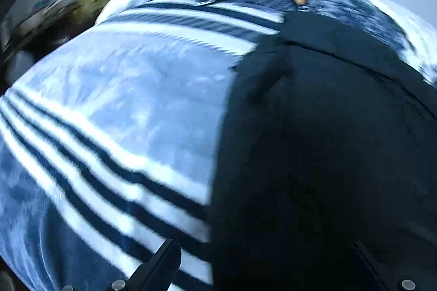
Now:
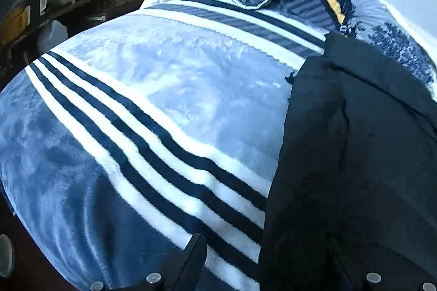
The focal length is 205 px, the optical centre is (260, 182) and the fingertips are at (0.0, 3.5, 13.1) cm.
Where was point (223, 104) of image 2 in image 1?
[158, 110]
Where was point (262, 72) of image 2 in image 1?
[205, 67]
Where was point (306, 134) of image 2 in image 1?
[248, 122]
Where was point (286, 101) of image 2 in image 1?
[228, 92]
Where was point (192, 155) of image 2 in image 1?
[126, 171]
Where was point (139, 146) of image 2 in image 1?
[80, 171]
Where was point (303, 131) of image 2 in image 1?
[245, 119]
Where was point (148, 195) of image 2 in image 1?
[89, 219]
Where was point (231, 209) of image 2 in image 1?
[162, 222]
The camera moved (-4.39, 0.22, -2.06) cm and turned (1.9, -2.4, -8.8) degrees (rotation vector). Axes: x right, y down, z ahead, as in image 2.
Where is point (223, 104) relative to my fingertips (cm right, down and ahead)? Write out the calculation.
Same point in image 1: (158, 110)
Lens distortion: too large to triangulate
Estimated depth ≈ 20.6 cm
Right of the camera ≈ -4.0 cm
Down from the camera ≈ -8.4 cm
From the fingertips = (right, down, depth) − fingertips = (-4.0, -8.4, 20.6) − (0.0, 3.5, 13.1) = (-4.0, -11.9, 7.5) cm
Between the fingers? no
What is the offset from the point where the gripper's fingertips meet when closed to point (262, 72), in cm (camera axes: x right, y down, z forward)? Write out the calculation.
Same point in image 1: (205, 67)
Lens distortion: too large to triangulate
Estimated depth ≈ 26.6 cm
Right of the camera ≈ 0.3 cm
Down from the camera ≈ -15.8 cm
From the fingertips = (right, down, depth) − fingertips = (0.3, -15.8, 26.6) − (0.0, 3.5, 13.1) = (0.3, -19.3, 13.5) cm
Between the fingers? no
